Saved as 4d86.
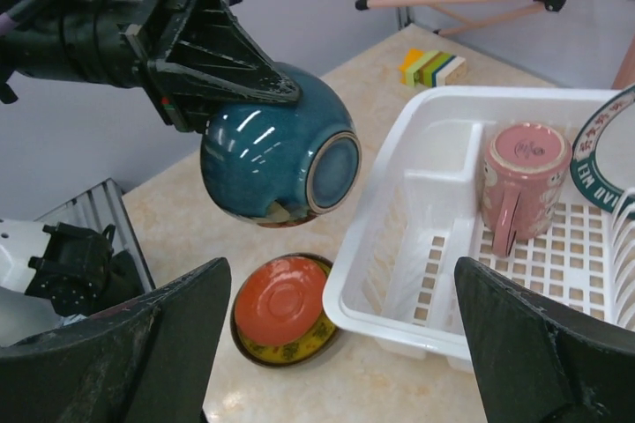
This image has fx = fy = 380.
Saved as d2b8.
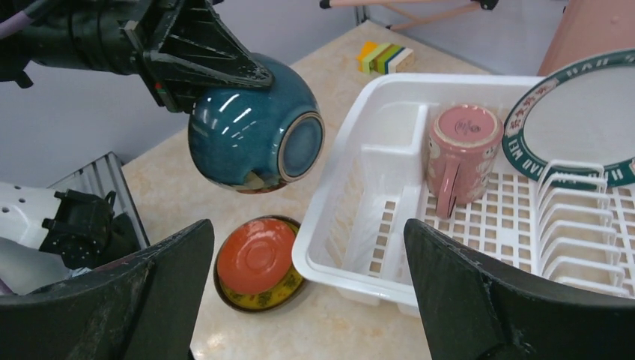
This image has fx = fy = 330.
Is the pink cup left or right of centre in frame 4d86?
right
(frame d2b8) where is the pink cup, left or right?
right
